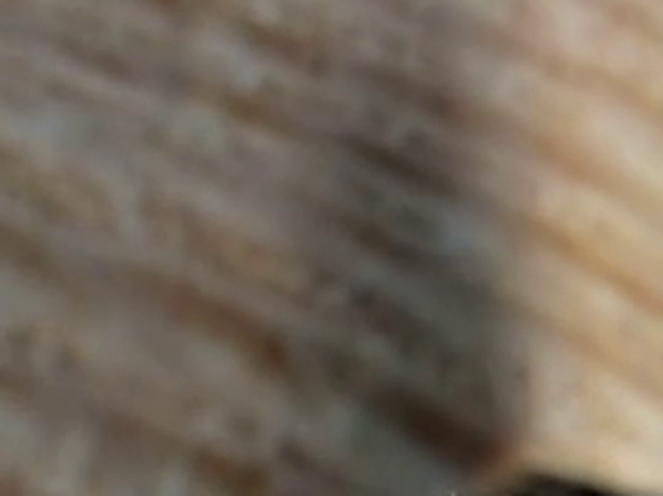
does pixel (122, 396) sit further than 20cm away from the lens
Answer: no
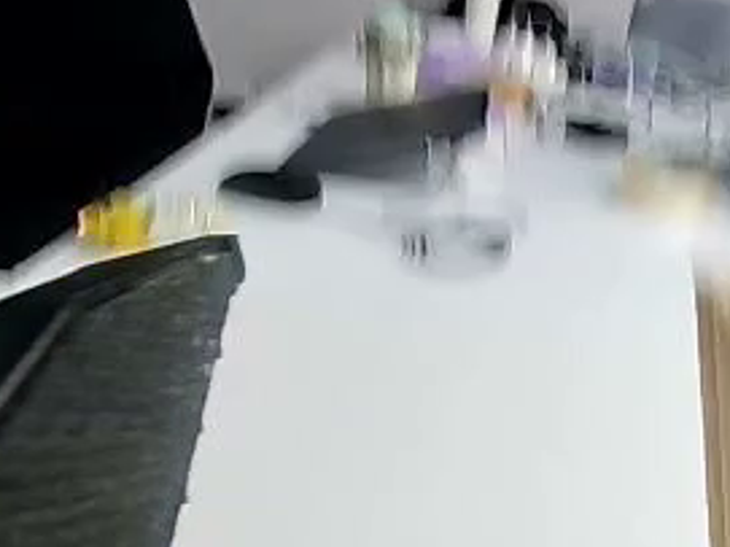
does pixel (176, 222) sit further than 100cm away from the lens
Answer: no
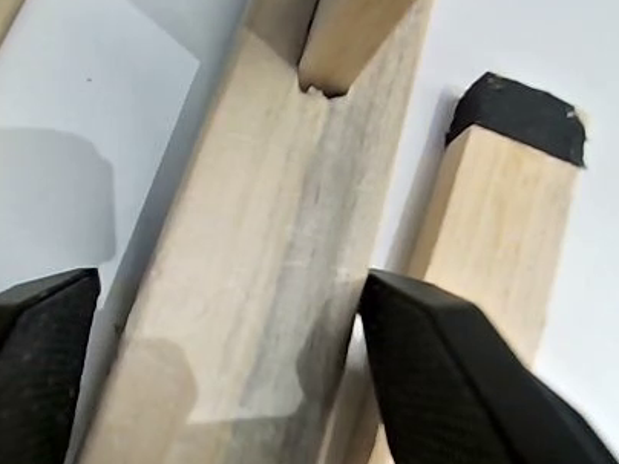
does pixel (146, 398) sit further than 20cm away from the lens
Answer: no
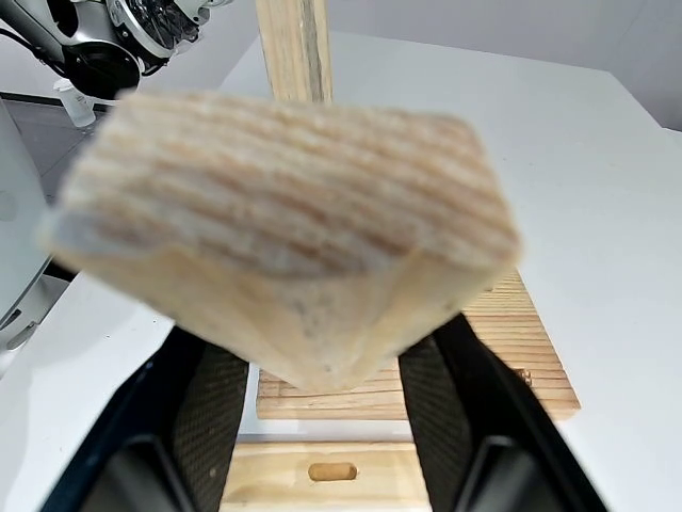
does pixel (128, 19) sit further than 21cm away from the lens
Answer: yes
